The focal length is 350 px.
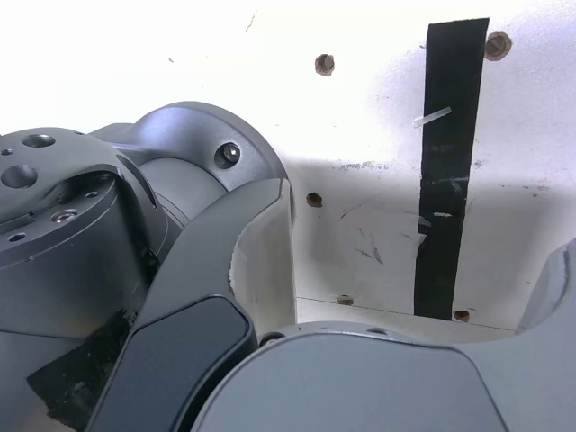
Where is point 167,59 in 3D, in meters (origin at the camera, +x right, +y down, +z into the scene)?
(-0.058, -0.078, 0.173)

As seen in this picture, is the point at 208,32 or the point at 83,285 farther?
the point at 208,32

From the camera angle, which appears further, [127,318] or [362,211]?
[362,211]

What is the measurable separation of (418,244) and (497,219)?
3.7cm

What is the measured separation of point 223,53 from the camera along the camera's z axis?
0.16 m

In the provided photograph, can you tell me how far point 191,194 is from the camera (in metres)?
0.15

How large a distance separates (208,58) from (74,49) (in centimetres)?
8.3

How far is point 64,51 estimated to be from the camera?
0.626 feet

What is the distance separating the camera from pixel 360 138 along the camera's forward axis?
6.35 inches

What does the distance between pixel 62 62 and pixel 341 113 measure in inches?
6.31

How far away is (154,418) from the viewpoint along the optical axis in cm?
5.7

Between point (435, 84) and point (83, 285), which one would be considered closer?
point (83, 285)

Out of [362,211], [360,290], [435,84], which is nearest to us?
[435,84]

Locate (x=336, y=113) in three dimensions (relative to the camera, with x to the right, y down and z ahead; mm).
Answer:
(23, -47, 159)

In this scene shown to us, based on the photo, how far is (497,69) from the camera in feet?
0.43

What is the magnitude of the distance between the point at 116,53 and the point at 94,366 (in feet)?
0.50

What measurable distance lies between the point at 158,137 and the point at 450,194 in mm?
142

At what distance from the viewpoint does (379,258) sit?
19.2cm

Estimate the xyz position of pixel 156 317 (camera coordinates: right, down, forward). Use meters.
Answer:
(-0.027, 0.021, 0.074)

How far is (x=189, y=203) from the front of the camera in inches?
5.95

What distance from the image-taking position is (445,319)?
7.79 inches

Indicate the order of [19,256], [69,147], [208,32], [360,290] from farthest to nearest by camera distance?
[360,290]
[208,32]
[69,147]
[19,256]

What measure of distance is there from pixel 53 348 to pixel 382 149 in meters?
0.14
